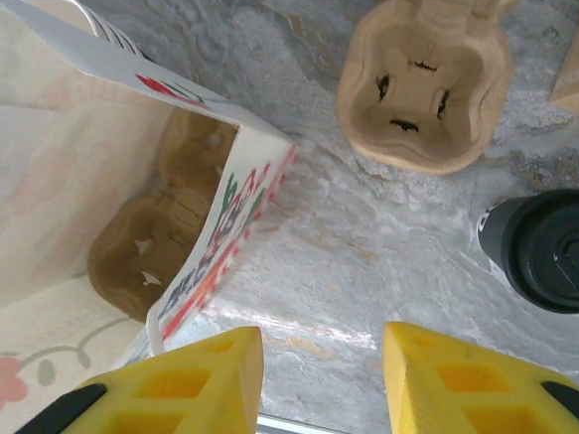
[request] If the aim is to nudge the round black plastic lid so it ends up further from the brown moulded-pulp two-cup carrier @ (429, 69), should the gripper contact the round black plastic lid on its left or right side from the camera's perspective?
[reply] left
[request] Making a two-panel strip of the brown moulded-pulp two-cup carrier and the round black plastic lid arranged as they are in the photo, which panel goes on the left, the brown moulded-pulp two-cup carrier or the round black plastic lid?
[reply] the brown moulded-pulp two-cup carrier
